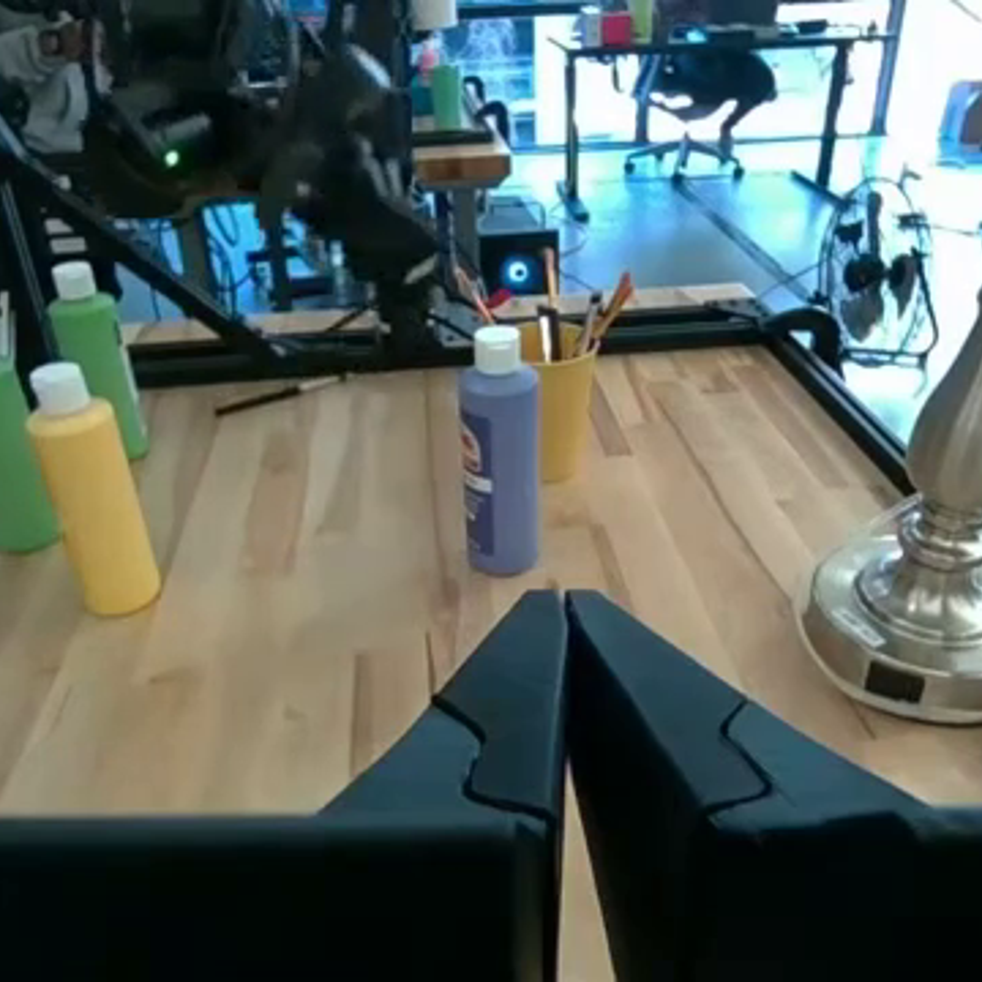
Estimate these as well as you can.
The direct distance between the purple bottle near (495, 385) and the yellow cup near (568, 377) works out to 0.13 m.
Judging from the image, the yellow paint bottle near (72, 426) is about 0.16 m long.
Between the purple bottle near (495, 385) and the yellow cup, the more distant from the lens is the yellow cup.
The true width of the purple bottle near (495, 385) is 0.05 m.
